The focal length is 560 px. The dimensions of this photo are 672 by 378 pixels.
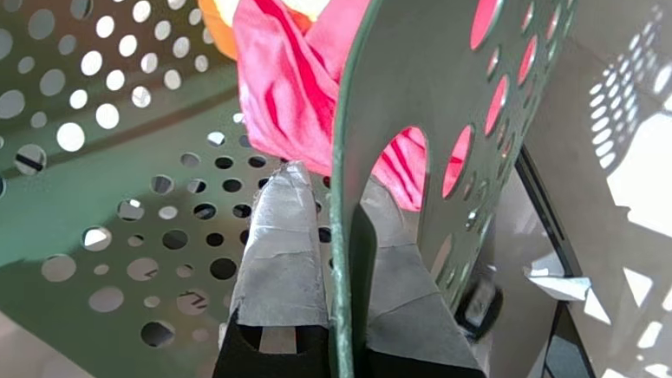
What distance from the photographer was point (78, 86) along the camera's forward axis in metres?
0.264

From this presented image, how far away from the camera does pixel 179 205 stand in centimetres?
29.9

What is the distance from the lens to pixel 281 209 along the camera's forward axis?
0.375 ft

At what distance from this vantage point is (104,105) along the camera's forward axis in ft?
0.914

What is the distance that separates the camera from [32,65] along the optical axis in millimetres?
243

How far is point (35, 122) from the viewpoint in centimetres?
25.4

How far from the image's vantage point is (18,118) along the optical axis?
247mm

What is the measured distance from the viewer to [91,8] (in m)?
0.256

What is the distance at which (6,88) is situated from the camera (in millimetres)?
237
